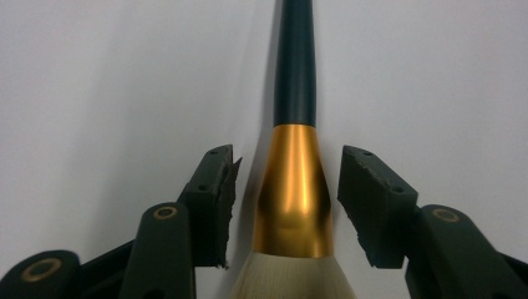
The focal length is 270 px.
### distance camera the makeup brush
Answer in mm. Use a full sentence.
The camera sees the makeup brush at a depth of 76 mm.

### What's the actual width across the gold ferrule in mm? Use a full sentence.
The gold ferrule is approximately 24 mm in width.

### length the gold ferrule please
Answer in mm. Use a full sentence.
Measured end to end, the gold ferrule is approximately 45 mm.

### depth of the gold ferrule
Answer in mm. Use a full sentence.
The range from the camera to the gold ferrule is 91 mm.

